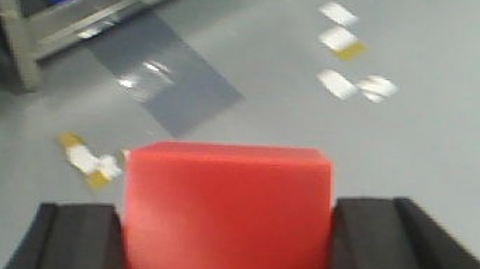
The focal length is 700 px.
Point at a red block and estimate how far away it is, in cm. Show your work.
Location: (225, 223)
Opposite edges: (127, 254), (327, 261)
Size in pixels = √((327 - 127)² + (261 - 254)²) = 200 px
Actual size ≈ 3.2 cm
Depth = focal length · actual size / size in pixels = 700 · 3.2 / 200 = 11.2 cm
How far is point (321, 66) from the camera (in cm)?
138.8
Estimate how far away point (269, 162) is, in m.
0.114
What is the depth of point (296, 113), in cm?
134.1
